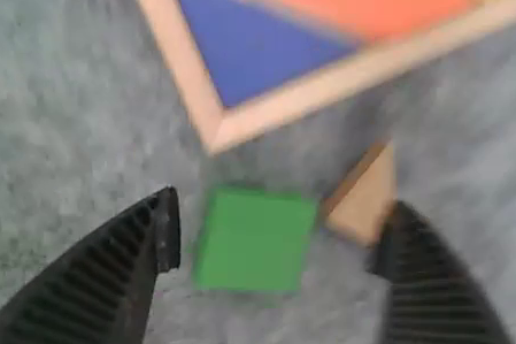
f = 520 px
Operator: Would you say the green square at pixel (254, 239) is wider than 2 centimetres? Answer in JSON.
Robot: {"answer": true}
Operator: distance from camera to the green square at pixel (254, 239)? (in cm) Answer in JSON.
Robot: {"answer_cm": 17.7}
